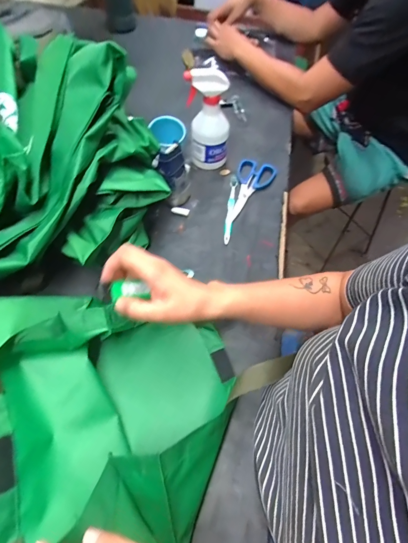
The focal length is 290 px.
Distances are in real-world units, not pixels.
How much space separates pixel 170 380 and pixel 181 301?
21.3 centimetres

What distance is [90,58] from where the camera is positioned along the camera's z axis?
1.239 feet

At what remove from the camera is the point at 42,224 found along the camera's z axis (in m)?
0.39

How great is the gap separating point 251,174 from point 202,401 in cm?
46.8

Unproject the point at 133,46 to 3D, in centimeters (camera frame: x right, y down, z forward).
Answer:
(-24.8, -79.0, 102.3)

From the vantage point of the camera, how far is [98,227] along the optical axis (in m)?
0.44

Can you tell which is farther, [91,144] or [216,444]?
[91,144]

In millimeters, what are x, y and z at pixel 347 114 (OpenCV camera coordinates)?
(494, -539, 1001)

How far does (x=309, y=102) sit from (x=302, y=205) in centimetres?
28.7

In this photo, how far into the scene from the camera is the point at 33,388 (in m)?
0.36

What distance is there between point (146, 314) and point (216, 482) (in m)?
0.24

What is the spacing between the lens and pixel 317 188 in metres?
0.91

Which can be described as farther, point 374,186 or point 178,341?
point 374,186

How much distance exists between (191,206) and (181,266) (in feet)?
0.45

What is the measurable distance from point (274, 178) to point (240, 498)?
56.8cm

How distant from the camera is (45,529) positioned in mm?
291

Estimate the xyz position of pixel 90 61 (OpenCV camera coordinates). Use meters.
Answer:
(-0.146, -0.272, 0.377)

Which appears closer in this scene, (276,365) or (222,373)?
(276,365)

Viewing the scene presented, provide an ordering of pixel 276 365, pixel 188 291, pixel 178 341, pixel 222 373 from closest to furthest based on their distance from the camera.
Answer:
pixel 188 291, pixel 276 365, pixel 222 373, pixel 178 341

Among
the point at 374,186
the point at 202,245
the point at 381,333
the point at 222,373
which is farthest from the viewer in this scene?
the point at 374,186

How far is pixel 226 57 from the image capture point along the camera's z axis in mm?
851

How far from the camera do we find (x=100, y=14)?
3.392ft

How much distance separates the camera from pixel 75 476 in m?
0.33
